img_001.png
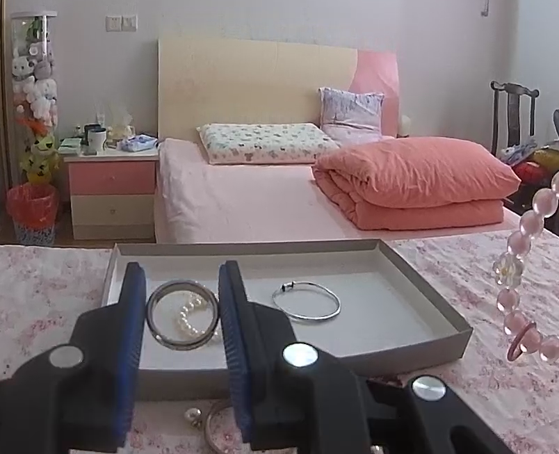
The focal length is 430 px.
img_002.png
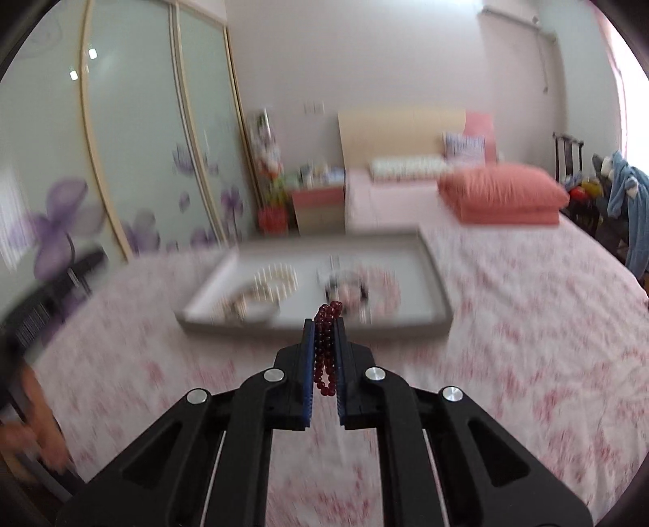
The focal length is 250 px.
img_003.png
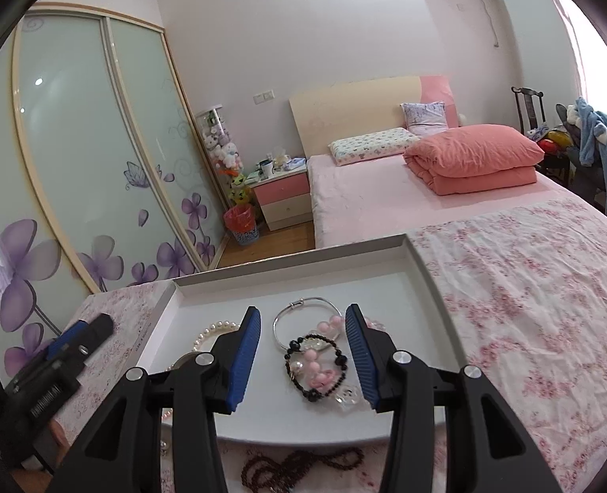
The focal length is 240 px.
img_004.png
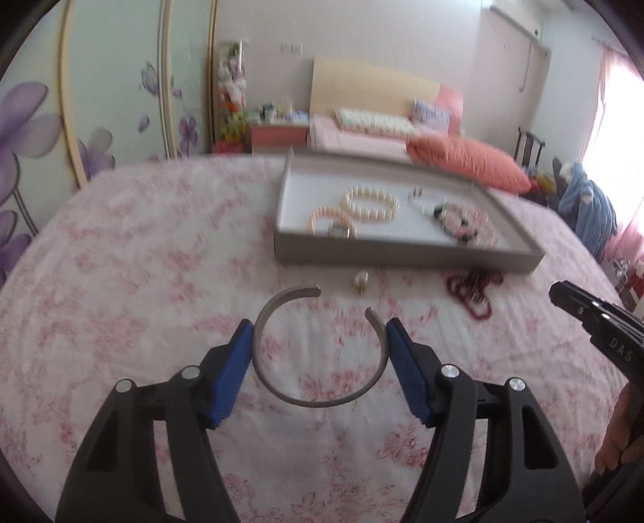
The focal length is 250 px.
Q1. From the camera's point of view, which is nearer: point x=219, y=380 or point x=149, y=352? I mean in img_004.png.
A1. point x=219, y=380

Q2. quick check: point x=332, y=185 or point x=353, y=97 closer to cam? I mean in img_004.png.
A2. point x=332, y=185

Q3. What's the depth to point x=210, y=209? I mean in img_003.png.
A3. 6.6 feet

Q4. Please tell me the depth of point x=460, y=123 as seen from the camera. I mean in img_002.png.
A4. 5.8 feet

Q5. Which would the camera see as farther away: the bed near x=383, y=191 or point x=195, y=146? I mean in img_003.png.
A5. point x=195, y=146

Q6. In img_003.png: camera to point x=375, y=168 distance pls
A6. 4.7 feet

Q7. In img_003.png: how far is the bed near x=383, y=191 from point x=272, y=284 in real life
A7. 3.3 feet

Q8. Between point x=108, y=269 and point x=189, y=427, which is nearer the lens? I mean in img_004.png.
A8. point x=189, y=427

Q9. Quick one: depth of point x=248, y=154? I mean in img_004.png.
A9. 6.1 feet

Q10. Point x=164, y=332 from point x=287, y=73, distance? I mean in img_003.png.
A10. 7.0 feet

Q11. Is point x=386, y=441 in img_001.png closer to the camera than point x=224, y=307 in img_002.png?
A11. yes

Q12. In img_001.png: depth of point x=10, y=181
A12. 6.8 feet

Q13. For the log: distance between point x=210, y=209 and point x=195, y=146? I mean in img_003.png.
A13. 2.0 feet

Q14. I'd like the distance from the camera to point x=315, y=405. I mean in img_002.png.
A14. 0.6 feet

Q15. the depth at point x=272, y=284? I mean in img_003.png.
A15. 1.0 feet

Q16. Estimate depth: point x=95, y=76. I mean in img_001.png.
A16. 6.7 feet

